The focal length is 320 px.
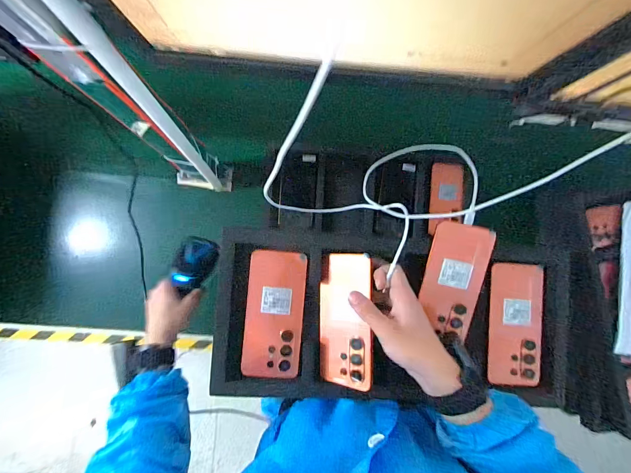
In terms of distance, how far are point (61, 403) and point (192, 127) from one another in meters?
1.524

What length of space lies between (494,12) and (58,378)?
6.291 ft

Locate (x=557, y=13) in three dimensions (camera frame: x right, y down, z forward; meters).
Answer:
(0.160, -0.148, 0.210)

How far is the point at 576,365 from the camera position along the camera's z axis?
625mm

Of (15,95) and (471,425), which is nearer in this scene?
(471,425)

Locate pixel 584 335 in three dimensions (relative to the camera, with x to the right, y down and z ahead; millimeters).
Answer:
(519, 190, 612)

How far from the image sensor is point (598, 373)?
1.953 ft

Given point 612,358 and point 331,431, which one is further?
point 612,358

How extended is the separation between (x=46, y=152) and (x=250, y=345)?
2.634ft

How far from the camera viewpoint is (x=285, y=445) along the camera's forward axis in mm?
384

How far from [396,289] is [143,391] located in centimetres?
34.8

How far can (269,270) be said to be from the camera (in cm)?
43.8

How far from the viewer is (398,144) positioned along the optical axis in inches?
20.28

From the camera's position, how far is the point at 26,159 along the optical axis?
791 millimetres

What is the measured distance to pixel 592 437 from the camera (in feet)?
2.021

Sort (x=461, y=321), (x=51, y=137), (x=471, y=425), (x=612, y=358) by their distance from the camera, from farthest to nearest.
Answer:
(x=51, y=137)
(x=612, y=358)
(x=461, y=321)
(x=471, y=425)

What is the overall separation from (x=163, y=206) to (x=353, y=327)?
57.8 cm

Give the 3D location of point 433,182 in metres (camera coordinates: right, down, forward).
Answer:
(0.276, -0.128, 0.744)

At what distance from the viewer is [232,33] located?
285 millimetres

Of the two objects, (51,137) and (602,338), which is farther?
(51,137)

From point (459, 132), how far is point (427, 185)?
0.290 metres

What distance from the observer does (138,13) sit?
9.37 inches

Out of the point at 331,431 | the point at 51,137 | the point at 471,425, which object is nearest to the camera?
the point at 471,425
